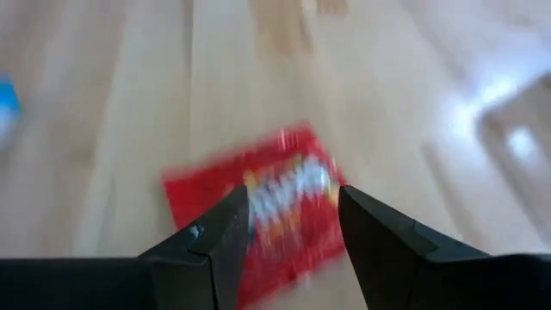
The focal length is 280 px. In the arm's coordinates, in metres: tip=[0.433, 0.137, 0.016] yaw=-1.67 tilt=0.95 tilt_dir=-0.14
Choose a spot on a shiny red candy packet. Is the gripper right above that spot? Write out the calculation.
Shiny red candy packet: pixel (286, 169)
Spot straight below the gripper: (294, 225)
Offset right in the image ≈ -0.003 m
Offset up in the image ≈ 0.030 m
Image right, in the arm's axes = (cos(yaw), sin(yaw)) = (cos(-1.67), sin(-1.67)) = (-0.099, -0.995)
Image up, in the arm's axes = (-sin(yaw), cos(yaw)) = (0.995, -0.099)
Move = offset right * image right + offset up * image up = -0.003 * (-0.099, -0.995) + 0.030 * (0.995, -0.099) = (0.030, 0.000) m
New position = tip + move = (0.433, 0.137) + (0.030, 0.000) = (0.463, 0.137) m
Length of the move = sqrt(0.030^2 + 0.000^2) = 0.030 m
Lined up (within 0.02 m)? 0.030 >= 0.02, so no
